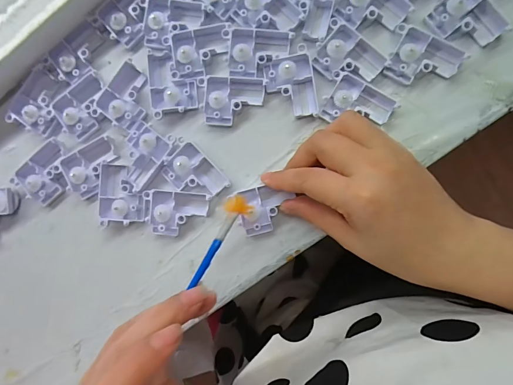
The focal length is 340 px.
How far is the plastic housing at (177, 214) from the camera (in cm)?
26.4
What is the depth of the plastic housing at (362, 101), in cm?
24.8
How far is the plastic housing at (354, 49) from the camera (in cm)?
24.8
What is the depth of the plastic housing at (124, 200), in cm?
26.7
